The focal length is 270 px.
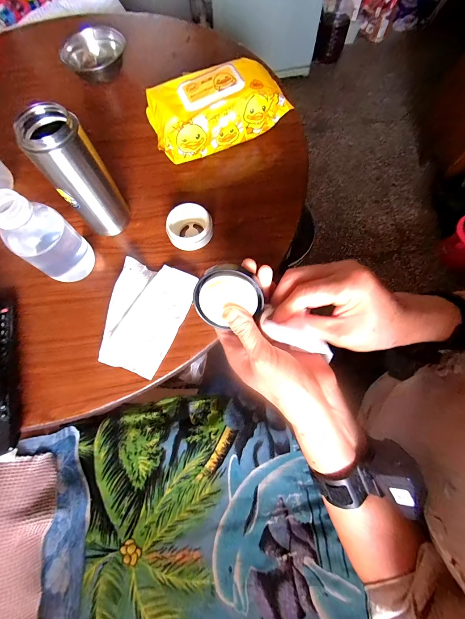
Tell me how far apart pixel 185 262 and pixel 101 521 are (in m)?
0.528

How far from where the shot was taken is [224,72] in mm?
408

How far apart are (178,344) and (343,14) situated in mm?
2223

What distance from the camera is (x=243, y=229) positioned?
0.407 metres

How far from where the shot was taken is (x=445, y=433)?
0.259 m

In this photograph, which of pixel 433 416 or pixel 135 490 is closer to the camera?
pixel 433 416

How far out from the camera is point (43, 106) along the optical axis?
28.3cm

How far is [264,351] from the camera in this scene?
231 millimetres

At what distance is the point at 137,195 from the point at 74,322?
0.736ft

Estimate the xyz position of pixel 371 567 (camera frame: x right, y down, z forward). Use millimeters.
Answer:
(132, 245, 254)

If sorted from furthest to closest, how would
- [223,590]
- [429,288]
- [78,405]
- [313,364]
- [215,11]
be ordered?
[215,11] > [429,288] > [223,590] > [78,405] > [313,364]

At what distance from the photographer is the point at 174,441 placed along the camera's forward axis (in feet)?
1.834

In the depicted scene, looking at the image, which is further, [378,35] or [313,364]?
[378,35]

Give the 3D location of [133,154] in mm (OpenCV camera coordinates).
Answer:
(-172, -270, 466)

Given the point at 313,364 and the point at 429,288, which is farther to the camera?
the point at 429,288

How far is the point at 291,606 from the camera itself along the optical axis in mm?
468

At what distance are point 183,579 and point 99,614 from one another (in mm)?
152

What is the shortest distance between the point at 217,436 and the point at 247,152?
0.546 m

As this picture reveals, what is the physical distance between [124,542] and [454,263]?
4.410 ft

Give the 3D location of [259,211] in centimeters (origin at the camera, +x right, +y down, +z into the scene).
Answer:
(4.1, -15.1, 41.3)

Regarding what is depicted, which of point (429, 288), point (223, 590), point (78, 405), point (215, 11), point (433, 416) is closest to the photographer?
point (433, 416)

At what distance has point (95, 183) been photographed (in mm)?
346

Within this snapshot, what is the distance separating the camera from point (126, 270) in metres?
0.368
